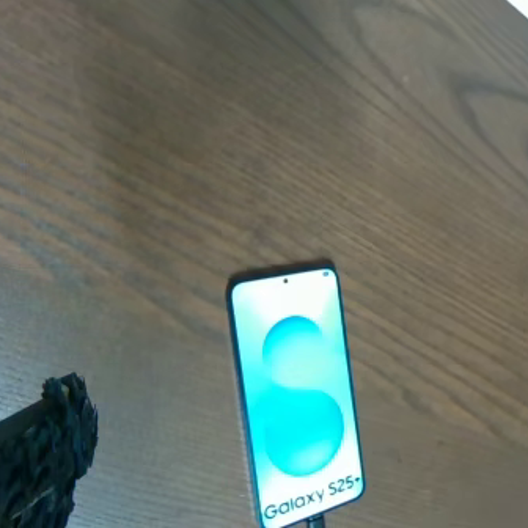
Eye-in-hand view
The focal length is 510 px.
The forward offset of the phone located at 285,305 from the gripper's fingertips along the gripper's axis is 20cm.
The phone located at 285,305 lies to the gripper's left.
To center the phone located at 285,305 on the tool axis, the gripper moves 3cm to the left and 10cm down.
